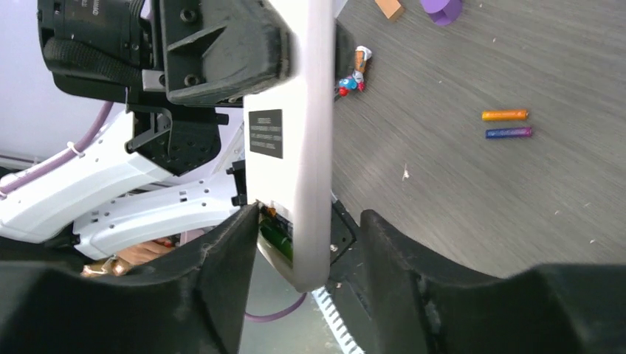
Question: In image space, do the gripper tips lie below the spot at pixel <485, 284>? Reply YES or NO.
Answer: NO

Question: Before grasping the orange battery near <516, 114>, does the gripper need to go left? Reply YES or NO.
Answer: NO

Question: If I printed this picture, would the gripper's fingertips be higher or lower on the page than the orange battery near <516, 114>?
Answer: lower

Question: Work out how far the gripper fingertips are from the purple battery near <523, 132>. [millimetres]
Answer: 285 millimeters

